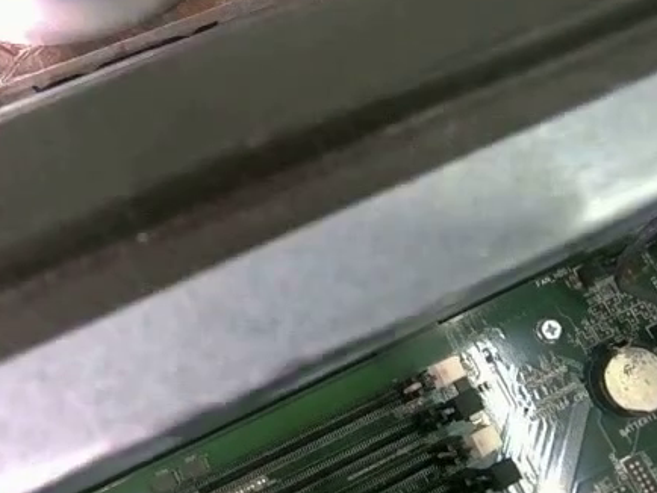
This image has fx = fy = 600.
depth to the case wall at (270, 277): 0.03 m
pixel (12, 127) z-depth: 0.03 m
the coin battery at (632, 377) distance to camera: 0.18 m
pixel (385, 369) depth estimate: 0.18 m
